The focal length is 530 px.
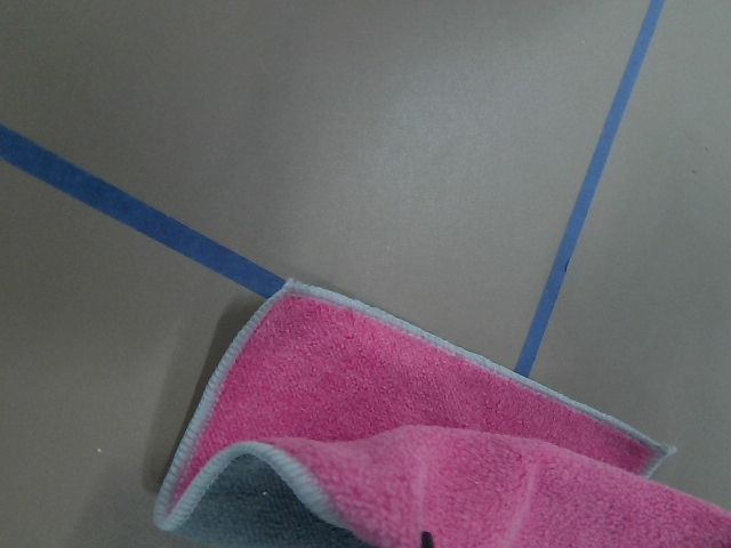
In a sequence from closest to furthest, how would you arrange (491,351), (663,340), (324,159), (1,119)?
1. (1,119)
2. (324,159)
3. (491,351)
4. (663,340)

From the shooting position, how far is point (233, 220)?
0.206 meters

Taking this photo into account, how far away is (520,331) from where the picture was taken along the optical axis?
26.7cm

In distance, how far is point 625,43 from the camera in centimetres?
30.2

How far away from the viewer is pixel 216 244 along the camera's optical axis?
20.3cm

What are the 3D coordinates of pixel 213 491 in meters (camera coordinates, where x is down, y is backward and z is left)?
(0.072, -0.177, 0.051)

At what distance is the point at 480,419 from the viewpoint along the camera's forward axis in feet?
0.823

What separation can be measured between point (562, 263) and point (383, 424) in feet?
0.424

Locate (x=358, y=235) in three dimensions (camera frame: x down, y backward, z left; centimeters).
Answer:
(-1.8, -22.9, 0.3)

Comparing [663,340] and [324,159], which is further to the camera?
[663,340]

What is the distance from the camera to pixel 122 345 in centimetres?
18.9

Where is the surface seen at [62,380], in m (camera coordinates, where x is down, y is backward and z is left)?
(0.036, -0.180, 0.103)

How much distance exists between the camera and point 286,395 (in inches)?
8.33

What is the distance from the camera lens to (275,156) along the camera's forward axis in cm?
21.3

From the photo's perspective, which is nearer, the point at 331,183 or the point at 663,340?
the point at 331,183

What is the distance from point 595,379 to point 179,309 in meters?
0.220

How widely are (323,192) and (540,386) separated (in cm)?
14.7

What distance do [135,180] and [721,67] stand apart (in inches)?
14.22

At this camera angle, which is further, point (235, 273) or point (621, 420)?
point (621, 420)

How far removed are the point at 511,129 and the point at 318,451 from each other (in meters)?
0.188

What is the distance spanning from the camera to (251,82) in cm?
20.9

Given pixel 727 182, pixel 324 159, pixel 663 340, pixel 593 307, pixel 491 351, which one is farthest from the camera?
pixel 727 182

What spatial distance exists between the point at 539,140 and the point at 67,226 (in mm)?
219
